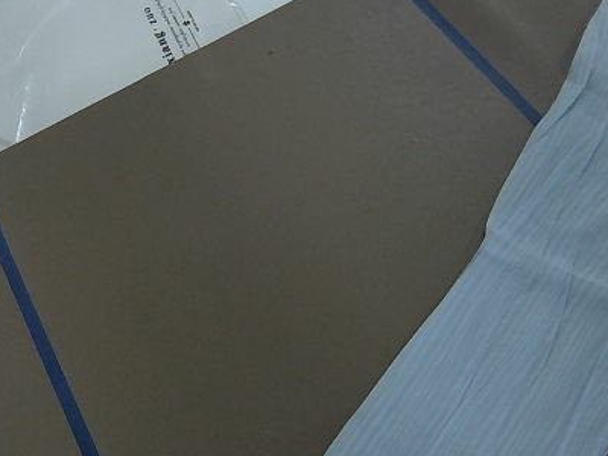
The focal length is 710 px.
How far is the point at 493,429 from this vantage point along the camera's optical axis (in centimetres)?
45.9

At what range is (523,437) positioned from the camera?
1.499 feet

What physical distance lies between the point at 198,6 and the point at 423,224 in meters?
0.386

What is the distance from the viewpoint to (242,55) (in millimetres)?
596

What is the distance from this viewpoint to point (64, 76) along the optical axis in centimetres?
71.9

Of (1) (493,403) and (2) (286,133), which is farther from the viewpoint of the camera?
(2) (286,133)

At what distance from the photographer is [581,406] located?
1.524ft

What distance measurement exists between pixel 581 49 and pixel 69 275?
43.4cm

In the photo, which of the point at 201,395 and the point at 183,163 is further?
the point at 183,163

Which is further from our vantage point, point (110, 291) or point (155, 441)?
point (110, 291)

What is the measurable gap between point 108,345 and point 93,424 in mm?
55

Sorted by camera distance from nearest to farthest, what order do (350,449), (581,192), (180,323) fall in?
(350,449) → (180,323) → (581,192)

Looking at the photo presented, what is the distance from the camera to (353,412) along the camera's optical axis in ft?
1.531

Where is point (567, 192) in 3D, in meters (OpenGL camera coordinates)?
(0.188, 0.026, -0.529)

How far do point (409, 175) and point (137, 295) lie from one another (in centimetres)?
22.1

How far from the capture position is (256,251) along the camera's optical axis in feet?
1.698

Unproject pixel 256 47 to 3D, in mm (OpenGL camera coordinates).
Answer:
(-41, 153, -599)

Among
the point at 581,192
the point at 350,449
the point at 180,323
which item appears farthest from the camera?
the point at 581,192

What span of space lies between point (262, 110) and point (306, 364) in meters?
0.211

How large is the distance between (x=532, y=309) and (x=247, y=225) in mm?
206

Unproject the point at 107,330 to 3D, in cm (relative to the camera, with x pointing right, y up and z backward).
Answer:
(-14.0, -7.3, -49.5)

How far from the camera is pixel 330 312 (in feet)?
1.627

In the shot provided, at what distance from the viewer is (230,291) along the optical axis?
505 millimetres
